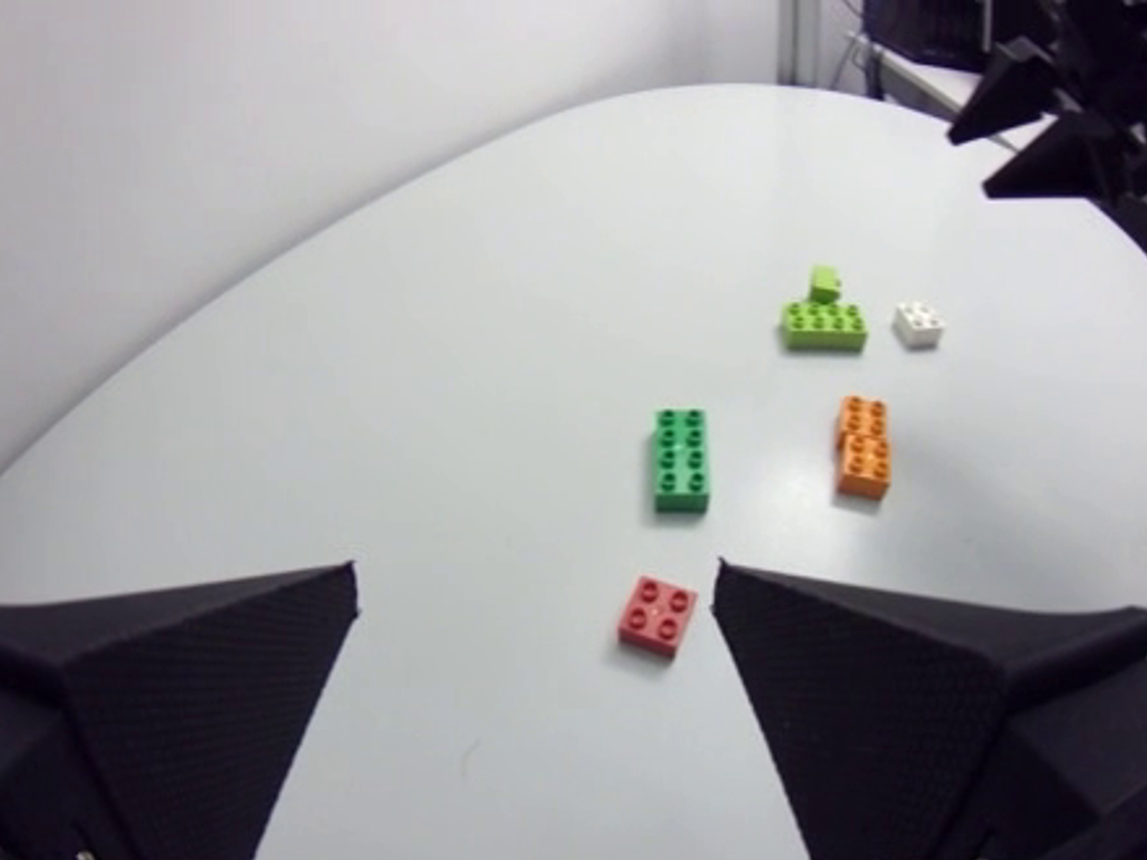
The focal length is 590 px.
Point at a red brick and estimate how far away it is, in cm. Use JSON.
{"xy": [655, 618], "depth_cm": 27.4}
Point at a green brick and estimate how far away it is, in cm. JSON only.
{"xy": [681, 457], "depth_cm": 33.6}
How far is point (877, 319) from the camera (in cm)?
41.3
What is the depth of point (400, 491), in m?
0.375
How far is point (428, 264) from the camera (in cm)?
55.1
